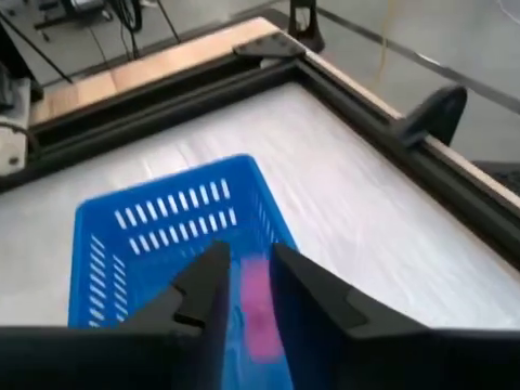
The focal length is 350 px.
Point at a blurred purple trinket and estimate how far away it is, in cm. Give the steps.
Pixel: (254, 309)
Opposite edges: (250, 260), (267, 363)
Size in the image = √((267 - 250)² + (363 - 260)²) = 104 px
True size ≈ 6.7 cm
Distance = focal length · true size / size in the image = 350 · 6.7 / 104 = 22.5 cm
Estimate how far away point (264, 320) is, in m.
0.21
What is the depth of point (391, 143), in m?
0.29
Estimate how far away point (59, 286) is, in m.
0.27
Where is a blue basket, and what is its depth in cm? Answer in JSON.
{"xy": [177, 221], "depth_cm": 24.2}
